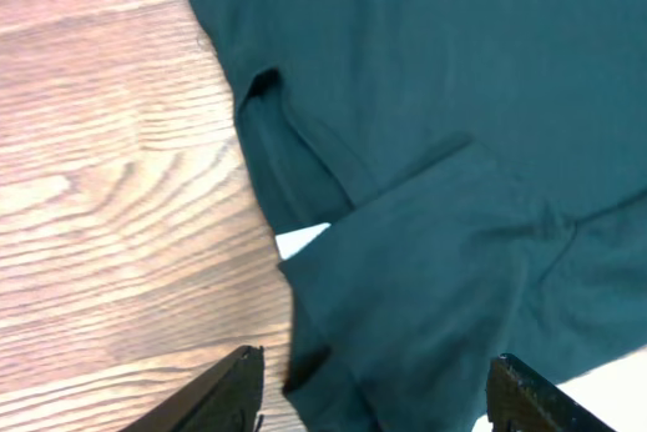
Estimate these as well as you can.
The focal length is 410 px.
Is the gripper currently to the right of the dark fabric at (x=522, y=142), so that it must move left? no
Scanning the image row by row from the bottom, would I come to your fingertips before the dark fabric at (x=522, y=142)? yes
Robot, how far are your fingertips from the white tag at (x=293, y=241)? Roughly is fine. 16 cm
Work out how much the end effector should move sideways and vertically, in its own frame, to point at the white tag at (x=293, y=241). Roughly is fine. left: 5 cm, then down: 5 cm
